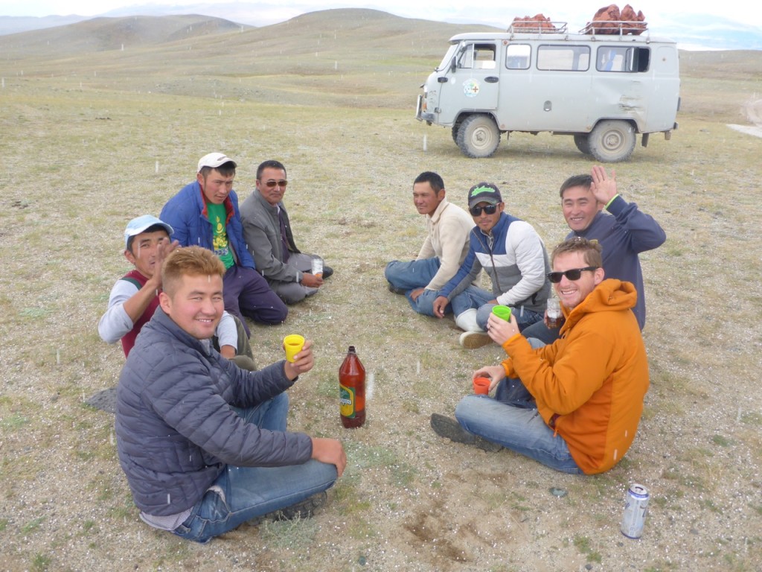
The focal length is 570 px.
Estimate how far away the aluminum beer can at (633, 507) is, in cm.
282.2
